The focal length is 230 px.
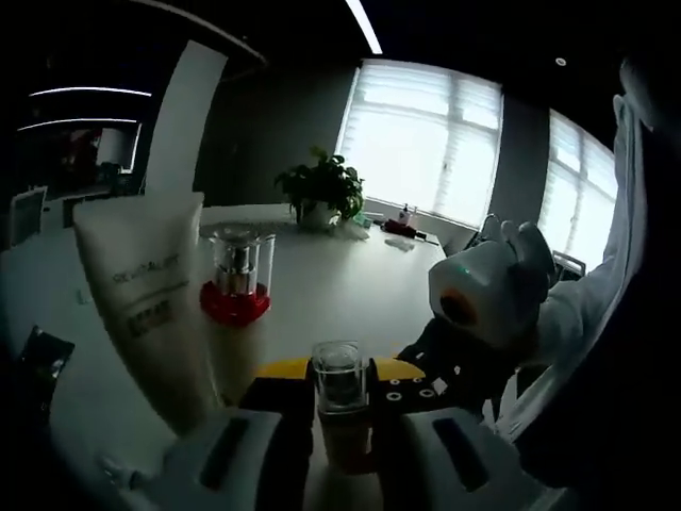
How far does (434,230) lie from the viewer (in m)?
2.237

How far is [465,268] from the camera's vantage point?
0.379 ft

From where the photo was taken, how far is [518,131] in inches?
62.43

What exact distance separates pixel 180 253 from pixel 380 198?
7.984 feet

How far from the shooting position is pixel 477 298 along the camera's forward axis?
105mm

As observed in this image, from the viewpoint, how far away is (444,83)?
1.804m

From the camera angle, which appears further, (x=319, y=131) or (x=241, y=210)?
(x=319, y=131)

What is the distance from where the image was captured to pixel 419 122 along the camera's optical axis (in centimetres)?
203.7

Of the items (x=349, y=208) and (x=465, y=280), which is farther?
(x=349, y=208)

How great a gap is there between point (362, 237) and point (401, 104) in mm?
2025

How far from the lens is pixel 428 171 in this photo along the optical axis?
214.0 cm

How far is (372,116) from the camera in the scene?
7.195 ft

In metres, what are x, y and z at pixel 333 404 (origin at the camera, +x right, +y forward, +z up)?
(-0.005, 0.093, -0.073)

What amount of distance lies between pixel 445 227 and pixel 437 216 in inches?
5.43

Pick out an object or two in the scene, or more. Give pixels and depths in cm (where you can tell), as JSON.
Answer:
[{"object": "dark packet", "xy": [32, 357]}, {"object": "potted plant", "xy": [317, 190], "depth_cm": 87.6}, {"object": "tall white tube", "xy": [144, 309]}]

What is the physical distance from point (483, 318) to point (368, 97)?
2.794m

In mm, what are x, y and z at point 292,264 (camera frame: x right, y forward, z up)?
(-125, 525, -21)

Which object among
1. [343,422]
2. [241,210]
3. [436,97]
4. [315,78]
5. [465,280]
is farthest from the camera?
[315,78]
